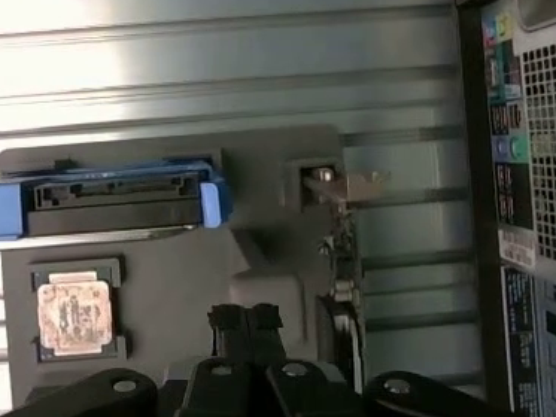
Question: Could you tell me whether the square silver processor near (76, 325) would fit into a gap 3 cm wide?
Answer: no

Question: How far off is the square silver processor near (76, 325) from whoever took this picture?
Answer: 35.0 cm

